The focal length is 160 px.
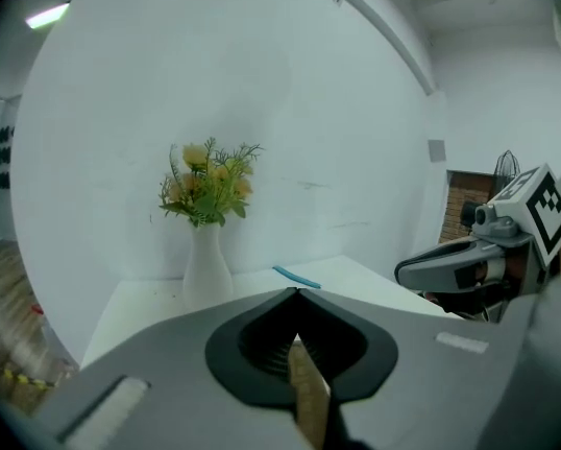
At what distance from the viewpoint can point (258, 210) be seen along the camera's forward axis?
0.415 meters

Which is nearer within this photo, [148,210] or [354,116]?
[148,210]

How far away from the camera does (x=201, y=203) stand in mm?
177

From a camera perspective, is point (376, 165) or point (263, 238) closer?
point (263, 238)

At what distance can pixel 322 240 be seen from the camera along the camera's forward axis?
1.821 ft

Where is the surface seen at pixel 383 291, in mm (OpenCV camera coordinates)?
(300, 204, 394)

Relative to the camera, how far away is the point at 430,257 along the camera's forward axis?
4.75 inches

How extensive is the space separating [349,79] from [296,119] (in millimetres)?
324

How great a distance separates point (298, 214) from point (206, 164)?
0.326m

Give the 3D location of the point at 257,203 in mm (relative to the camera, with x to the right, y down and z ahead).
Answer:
(-62, -57, 407)

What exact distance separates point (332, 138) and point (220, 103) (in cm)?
34.8

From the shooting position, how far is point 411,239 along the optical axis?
1035 millimetres

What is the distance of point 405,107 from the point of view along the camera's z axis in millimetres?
620

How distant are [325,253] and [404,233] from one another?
2.551ft

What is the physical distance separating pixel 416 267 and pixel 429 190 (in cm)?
154.8

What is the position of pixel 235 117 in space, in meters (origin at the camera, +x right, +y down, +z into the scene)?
(-0.111, -0.251, 0.321)

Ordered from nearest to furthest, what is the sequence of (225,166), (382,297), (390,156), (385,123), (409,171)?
1. (225,166)
2. (382,297)
3. (385,123)
4. (390,156)
5. (409,171)

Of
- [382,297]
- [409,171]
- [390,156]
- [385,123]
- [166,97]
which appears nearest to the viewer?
[166,97]

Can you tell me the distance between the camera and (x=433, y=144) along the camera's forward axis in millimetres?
869

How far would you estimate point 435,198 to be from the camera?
1179 millimetres

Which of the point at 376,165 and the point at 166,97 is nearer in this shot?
the point at 166,97

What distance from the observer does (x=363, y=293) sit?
0.391 m

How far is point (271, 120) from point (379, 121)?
0.532m
